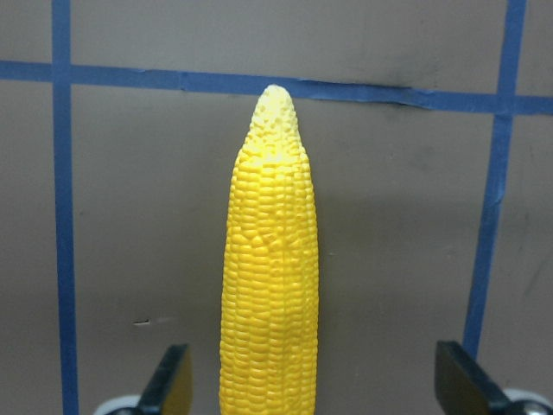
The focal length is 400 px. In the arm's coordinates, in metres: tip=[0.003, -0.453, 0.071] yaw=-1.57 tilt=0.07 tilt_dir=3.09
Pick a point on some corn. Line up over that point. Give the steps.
Corn: at (270, 304)
Going straight down, the gripper lands at: (305, 318)
Offset right in the image ≈ -0.017 m
Offset up in the image ≈ 0.009 m
Image right, in the arm's axes = (cos(yaw), sin(yaw)) = (cos(-1.57), sin(-1.57)) = (0.001, -1.000)
Image up, in the arm's axes = (-sin(yaw), cos(yaw)) = (1.000, 0.001)
Move = offset right × image right + offset up × image up = -0.017 × (0.001, -1.000) + 0.009 × (1.000, 0.001) = (0.009, 0.017) m
Target = tip + move = (0.003, -0.453) + (0.009, 0.017) = (0.012, -0.436) m
Length of the move = √(0.009² + 0.017²) = 0.019 m
Already lined up (within 0.02 m)? 0.019 < 0.02, so yes
